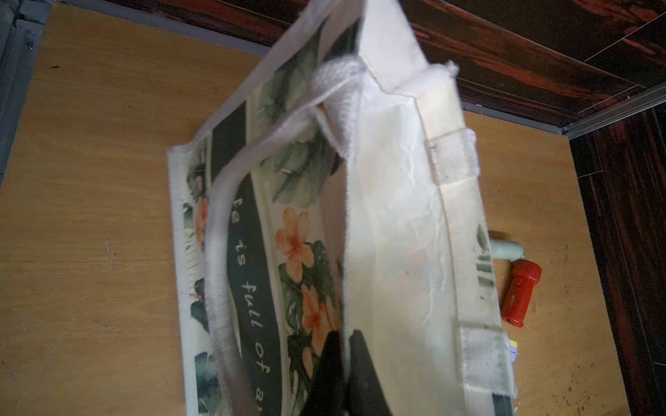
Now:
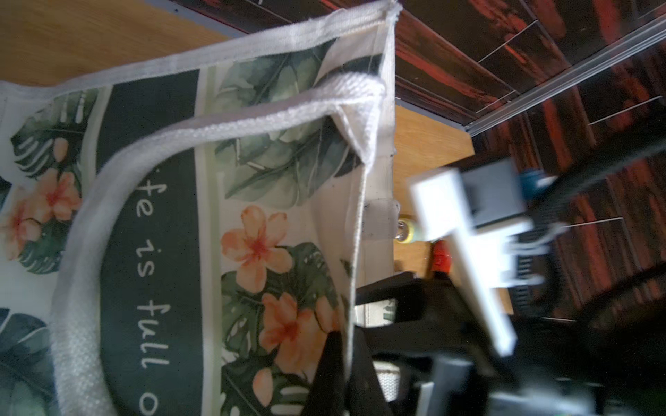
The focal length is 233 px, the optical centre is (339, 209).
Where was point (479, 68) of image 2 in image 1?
[586, 67]
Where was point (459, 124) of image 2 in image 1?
[553, 126]
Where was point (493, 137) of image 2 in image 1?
[601, 140]
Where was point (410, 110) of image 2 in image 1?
[493, 117]
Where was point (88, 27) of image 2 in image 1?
[231, 86]
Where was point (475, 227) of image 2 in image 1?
moved
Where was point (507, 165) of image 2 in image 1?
moved
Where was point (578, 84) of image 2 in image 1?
out of view
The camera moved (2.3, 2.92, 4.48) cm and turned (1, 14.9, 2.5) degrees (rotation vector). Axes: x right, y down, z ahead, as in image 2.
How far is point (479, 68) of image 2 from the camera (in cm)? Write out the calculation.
Match in image 1: (586, 67)
Lens distortion: small, but non-square pixels can throw off triangulation
Depth ~ 56.2 cm
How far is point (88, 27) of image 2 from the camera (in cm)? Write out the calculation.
Match in image 1: (231, 86)
Lens distortion: small, but non-square pixels can throw off triangulation
Depth ~ 26.7 cm
